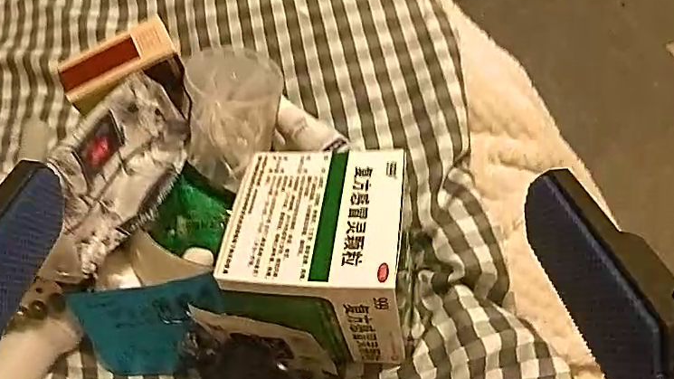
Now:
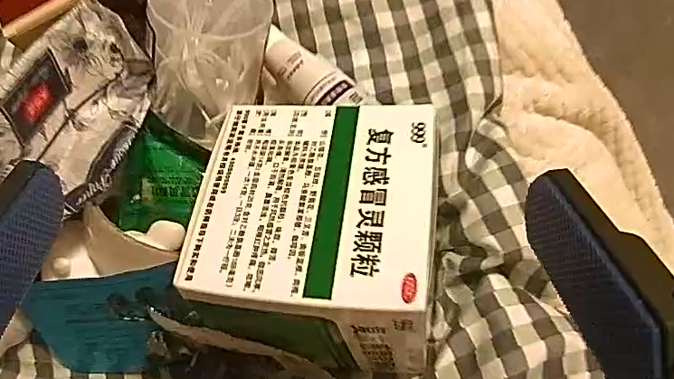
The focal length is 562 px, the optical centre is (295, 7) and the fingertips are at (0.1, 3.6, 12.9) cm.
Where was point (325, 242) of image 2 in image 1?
[323, 243]
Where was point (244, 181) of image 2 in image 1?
[265, 204]
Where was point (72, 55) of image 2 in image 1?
[127, 116]
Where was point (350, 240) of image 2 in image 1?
[341, 241]
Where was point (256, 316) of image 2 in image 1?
[273, 300]
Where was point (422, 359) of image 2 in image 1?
[402, 350]
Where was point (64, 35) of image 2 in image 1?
[121, 101]
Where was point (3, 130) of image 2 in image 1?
[75, 170]
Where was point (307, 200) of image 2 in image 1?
[310, 216]
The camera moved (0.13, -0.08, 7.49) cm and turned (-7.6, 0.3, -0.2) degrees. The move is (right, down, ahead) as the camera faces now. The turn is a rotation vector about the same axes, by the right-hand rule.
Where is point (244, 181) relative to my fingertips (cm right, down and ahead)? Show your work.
Same point in image 1: (265, 204)
Lens distortion: too large to triangulate
Estimated depth ≈ 18.1 cm
Right of the camera ≈ -1.7 cm
Down from the camera ≈ 5.8 cm
Offset = (right, down, depth) − fingertips = (-1.7, 5.8, 18.1) − (0.1, 3.6, 12.9) = (-1.8, 2.2, 5.2) cm
Between the fingers? no
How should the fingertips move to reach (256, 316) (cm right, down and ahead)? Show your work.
Same point in image 1: (273, 300)
Lens distortion: noticeable, but triangulation still works here
Without the rotation = (273, 300) rotated by (7.6, -0.3, 0.2) degrees = (271, 211)
Parallax in y = 211 − 316 = -105 px
Pixels from centre = 211 − 7 = 204 px
Depth = (focal length × move down − pixels from centre × move ahead) ÷ parallax = (562 × (-0.08) − 204 × 7.49) ÷ (-105) = (-44.96 − 1527.96) ÷ (-105) = -1572.92 ÷ (-105) = 15.0 cm
Right of the camera ≈ -1.2 cm
Down from the camera ≈ 9.3 cm
Offset = (right, down, depth) − fingertips = (-1.2, 9.3, 15.0) − (0.1, 3.6, 12.9) = (-1.3, 5.7, 2.1) cm
Between the fingers? no
